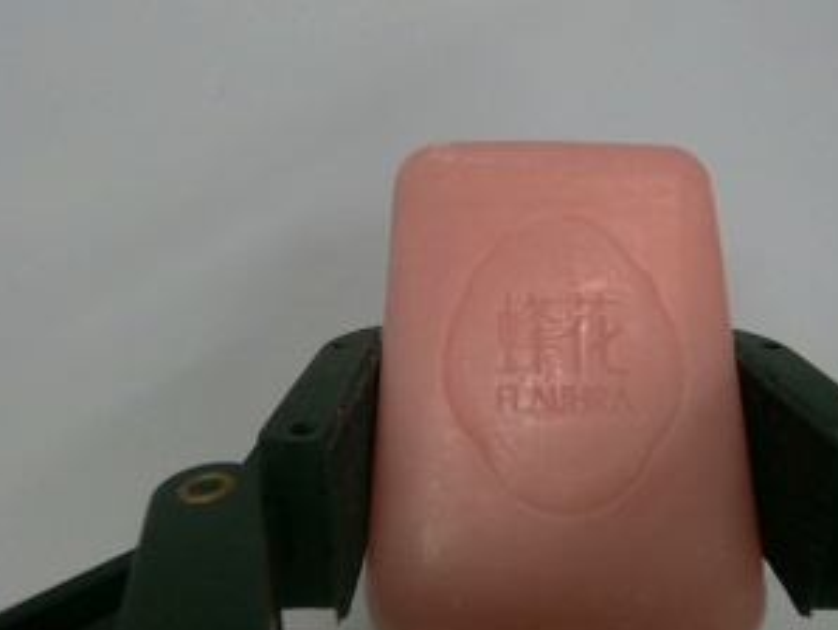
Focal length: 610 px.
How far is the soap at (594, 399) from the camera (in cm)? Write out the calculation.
True size ≈ 4.9 cm
Edges: (381, 399), (738, 399)
Size in the image = 738 - 381 = 357 px
Distance from the camera = focal length × true size / size in the image = 610 × 4.9 / 357 = 8.4 cm
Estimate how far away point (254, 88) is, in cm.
18.3
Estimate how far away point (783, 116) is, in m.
0.190
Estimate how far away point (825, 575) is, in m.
0.072
